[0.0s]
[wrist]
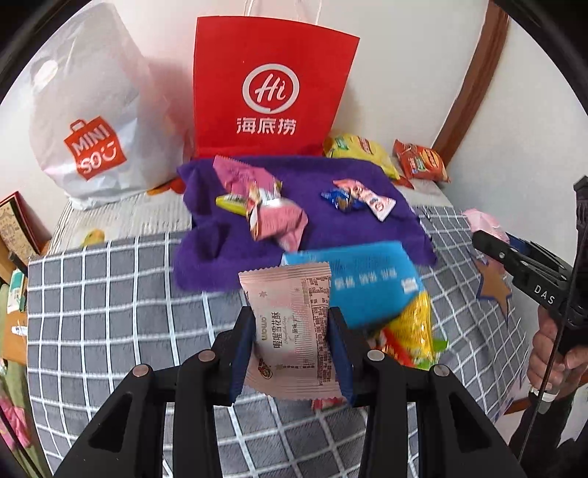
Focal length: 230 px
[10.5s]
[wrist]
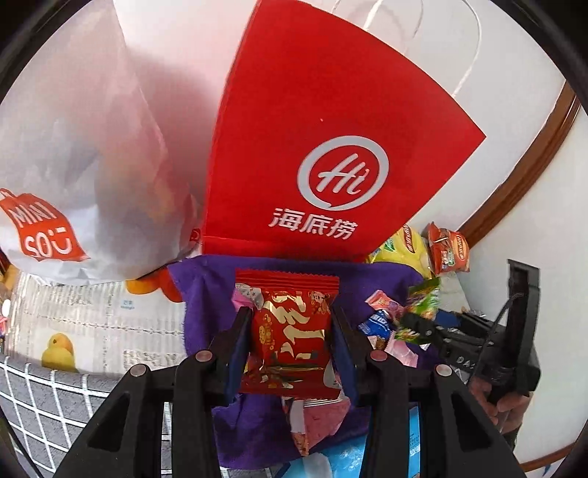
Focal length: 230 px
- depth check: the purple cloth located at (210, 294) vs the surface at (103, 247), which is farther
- The purple cloth located at (210, 294).
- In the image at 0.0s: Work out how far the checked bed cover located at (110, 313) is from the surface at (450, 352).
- 44.1 cm.
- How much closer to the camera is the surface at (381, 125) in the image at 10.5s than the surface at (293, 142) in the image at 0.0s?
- 21.0 cm.
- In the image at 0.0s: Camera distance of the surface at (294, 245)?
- 25.3 cm.
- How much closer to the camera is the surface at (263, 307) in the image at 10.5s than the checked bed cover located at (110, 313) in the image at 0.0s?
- 9.1 cm.
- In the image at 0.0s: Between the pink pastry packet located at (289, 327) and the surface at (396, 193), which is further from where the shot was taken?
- The surface at (396, 193).
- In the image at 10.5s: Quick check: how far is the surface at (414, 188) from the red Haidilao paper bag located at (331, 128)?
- 11.7 cm.
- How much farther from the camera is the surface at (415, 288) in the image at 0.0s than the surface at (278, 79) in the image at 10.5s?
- 11.7 cm.
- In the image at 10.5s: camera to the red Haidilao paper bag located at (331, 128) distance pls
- 14.4 cm.
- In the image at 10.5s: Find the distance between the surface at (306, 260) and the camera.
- 27.9 cm.
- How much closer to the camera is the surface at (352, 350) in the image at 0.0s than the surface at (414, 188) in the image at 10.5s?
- 12.2 cm.
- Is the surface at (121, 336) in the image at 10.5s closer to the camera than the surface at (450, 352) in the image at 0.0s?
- Yes.
